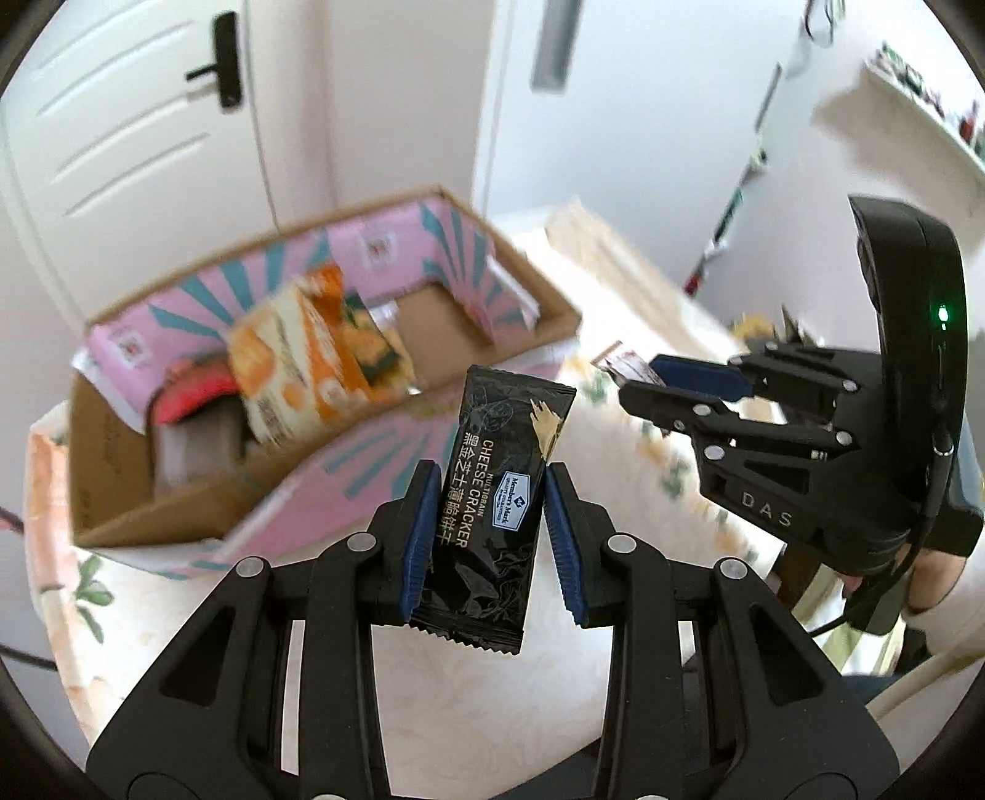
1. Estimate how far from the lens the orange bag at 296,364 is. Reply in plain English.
The distance between the lens and the orange bag at 296,364 is 0.180 metres.
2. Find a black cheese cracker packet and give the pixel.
499,487
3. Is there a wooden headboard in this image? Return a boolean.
false
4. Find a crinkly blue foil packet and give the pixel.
I don't see the crinkly blue foil packet anywhere in the frame.
